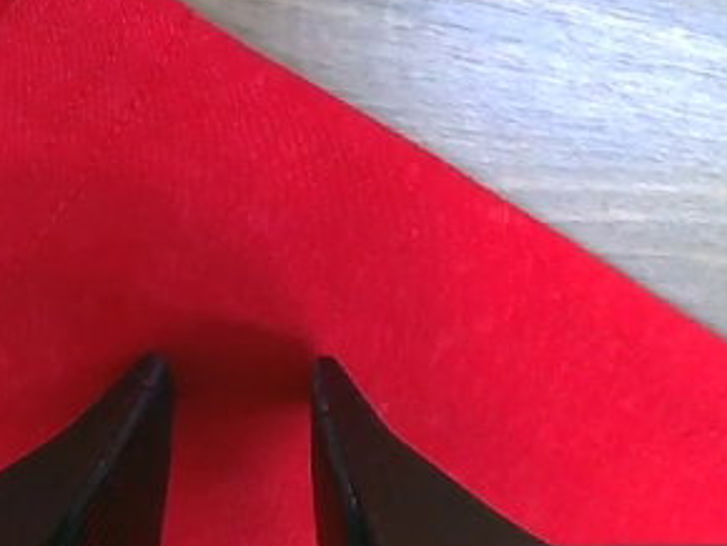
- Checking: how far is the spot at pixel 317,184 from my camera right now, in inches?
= 5.8
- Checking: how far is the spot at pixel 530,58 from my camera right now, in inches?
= 6.0
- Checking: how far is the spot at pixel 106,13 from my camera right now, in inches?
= 5.2
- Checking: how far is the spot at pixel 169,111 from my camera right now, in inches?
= 5.4
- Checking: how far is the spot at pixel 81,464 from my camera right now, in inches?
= 3.9
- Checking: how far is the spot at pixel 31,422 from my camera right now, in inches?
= 5.8
